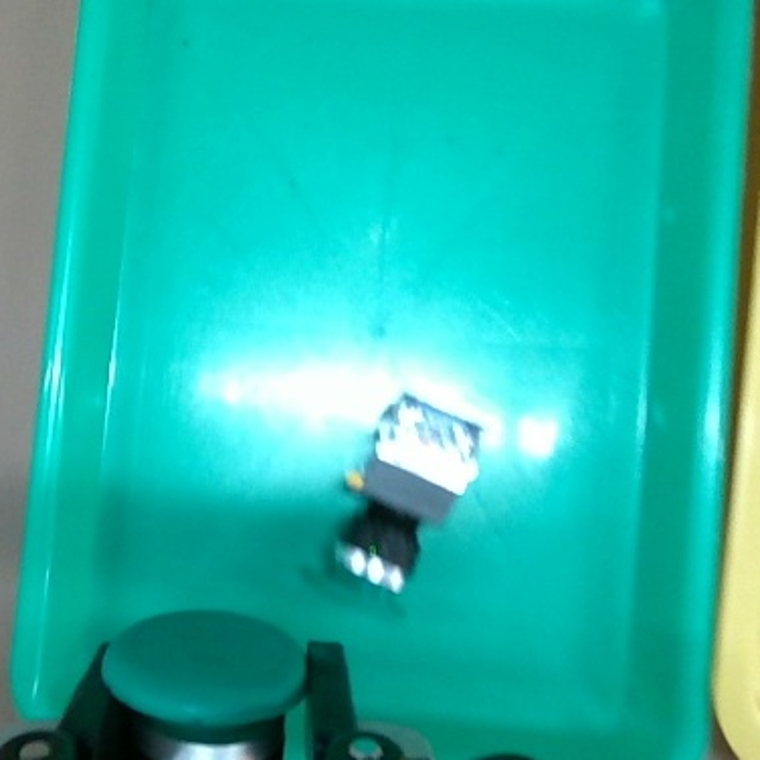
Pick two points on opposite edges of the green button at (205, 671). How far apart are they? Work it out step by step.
Actual span ≈ 3.6 cm
Edges: (102, 671), (304, 671)
Span in the image = 304 - 102 = 202 px
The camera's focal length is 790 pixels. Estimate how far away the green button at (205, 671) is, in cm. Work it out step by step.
Distance from the camera = focal length · actual span / span in the image = 790 · 3.6 / 202 = 14.1 cm
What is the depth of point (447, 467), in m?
0.277
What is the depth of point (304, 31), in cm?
31.9
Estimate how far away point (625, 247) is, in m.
0.307
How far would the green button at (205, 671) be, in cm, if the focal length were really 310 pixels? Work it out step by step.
Distance from the camera = focal length · actual span / span in the image = 310 · 3.6 / 202 = 5.5 cm
